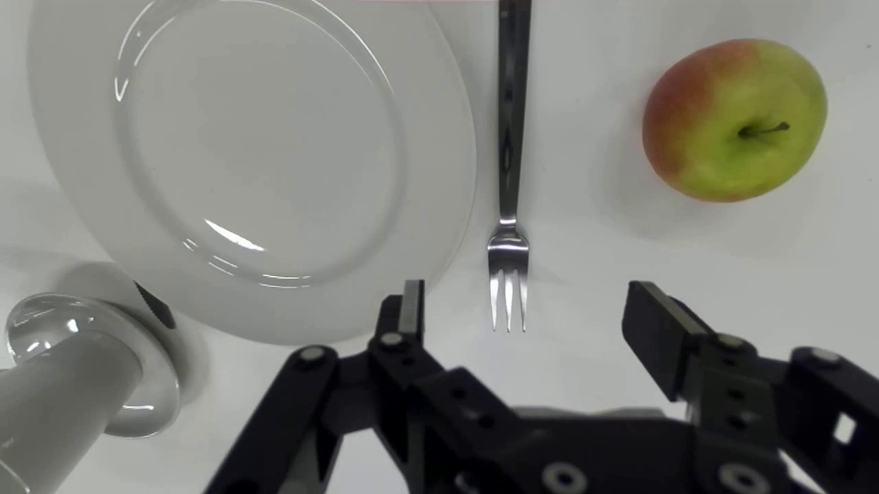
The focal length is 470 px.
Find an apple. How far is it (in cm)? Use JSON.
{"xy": [735, 123], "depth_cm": 18.7}
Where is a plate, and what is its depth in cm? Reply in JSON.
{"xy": [268, 138], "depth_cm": 27.9}
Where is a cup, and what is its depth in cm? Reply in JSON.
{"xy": [69, 391], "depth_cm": 32.2}
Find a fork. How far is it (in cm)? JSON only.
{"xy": [508, 250], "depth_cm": 29.0}
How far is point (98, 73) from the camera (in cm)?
26.8
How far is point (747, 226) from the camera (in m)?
0.27
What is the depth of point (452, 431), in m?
0.08
